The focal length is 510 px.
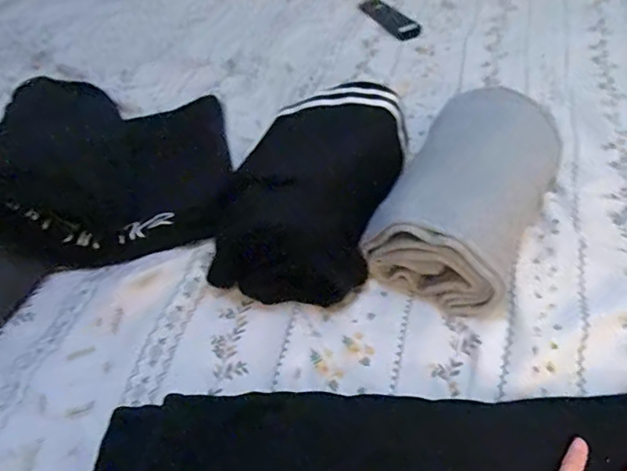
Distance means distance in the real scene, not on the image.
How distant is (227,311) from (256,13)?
70.5 centimetres

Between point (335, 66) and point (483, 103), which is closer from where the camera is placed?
point (483, 103)

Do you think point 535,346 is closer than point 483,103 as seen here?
Yes

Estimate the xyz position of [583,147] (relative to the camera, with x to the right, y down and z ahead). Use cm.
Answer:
(31.5, -10.3, 58.9)

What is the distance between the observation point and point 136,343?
0.446m

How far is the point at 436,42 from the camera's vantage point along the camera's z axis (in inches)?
32.53

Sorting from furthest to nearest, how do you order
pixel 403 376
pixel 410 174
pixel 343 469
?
pixel 410 174
pixel 403 376
pixel 343 469

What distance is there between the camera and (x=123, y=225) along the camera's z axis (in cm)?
53.4

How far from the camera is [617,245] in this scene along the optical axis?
474 millimetres

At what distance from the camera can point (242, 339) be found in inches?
17.59

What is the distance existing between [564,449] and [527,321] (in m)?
0.110

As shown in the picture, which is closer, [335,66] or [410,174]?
[410,174]

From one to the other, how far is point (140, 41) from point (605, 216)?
836mm

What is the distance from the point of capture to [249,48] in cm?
86.1

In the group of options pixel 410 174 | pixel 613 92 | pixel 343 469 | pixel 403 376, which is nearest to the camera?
pixel 343 469

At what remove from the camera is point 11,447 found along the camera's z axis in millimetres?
387

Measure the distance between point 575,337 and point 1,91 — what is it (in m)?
0.874

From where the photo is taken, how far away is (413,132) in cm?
64.7

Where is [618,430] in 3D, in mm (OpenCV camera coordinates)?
(214, 137, 349)

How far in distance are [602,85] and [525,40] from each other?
15.9cm

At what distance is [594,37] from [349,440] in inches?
29.60

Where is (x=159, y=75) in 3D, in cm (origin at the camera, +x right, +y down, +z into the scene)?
(-24.6, -25.6, 83.8)

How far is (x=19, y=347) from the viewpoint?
463 mm
